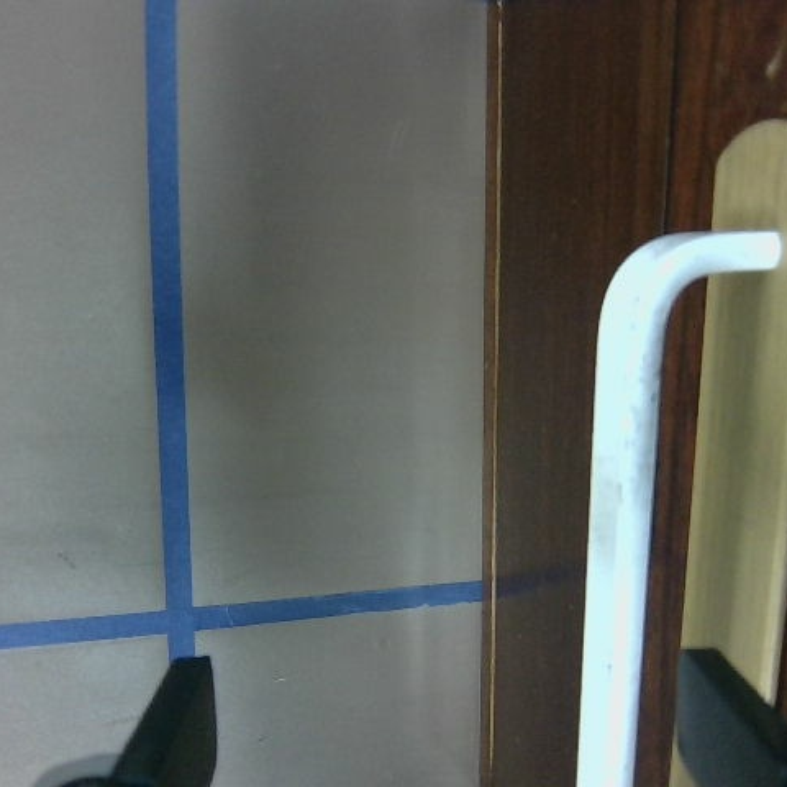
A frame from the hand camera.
* **left/right shift for the white bar handle @ 618,525:** 4 cm right
* **tool-frame up/down offset to the white bar handle @ 618,525:** 3 cm up
